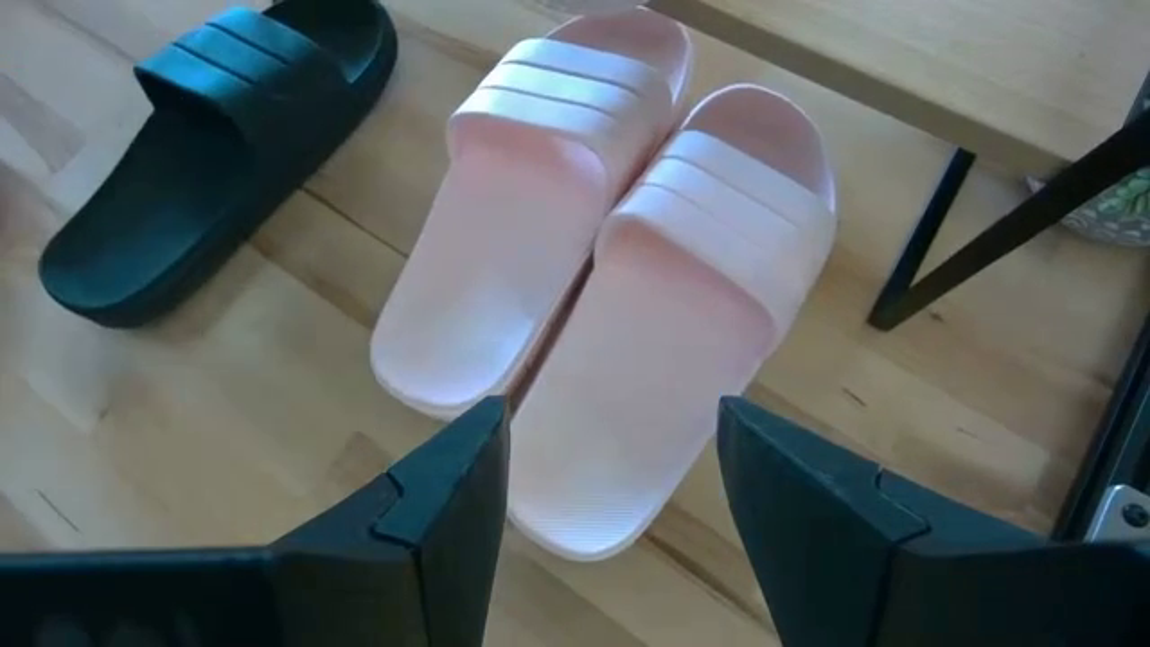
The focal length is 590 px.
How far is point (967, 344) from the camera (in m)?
0.290
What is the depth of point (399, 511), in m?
0.063
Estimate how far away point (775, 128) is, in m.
0.297
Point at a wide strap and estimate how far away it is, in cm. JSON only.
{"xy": [245, 65], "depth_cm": 30.2}
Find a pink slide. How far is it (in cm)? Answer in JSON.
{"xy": [716, 236], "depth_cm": 24.9}
